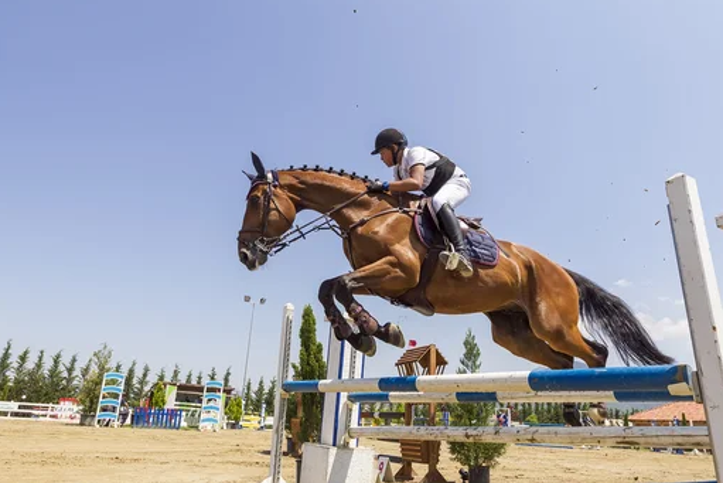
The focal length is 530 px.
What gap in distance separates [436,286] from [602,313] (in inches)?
60.7

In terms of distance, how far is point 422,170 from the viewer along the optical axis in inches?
135

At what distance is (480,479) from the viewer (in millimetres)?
5885

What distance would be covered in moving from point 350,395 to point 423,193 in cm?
152

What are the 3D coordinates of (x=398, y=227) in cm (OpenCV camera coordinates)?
(23, -9, 336)

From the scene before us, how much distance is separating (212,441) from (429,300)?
41.0 ft

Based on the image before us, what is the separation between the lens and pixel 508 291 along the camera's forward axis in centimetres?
351

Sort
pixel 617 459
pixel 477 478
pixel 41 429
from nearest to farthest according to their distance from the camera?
pixel 477 478 < pixel 617 459 < pixel 41 429

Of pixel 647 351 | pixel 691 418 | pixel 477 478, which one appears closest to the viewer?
pixel 647 351

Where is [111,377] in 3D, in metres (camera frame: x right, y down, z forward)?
(-9.85, 5.34, 20.92)

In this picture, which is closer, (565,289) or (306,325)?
(565,289)

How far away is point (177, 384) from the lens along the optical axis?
3365 cm

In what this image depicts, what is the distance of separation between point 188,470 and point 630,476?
5.81 metres

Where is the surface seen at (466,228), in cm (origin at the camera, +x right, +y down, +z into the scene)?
(70, -9, 351)

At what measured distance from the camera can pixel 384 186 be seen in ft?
11.5

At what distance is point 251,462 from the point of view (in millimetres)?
8203

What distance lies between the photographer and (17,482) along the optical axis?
4.71m

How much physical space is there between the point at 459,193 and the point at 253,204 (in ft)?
4.58

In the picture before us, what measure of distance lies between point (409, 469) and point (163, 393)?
2321 cm

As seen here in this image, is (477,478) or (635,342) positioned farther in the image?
(477,478)

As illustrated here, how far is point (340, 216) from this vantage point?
351cm

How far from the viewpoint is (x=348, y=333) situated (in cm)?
299
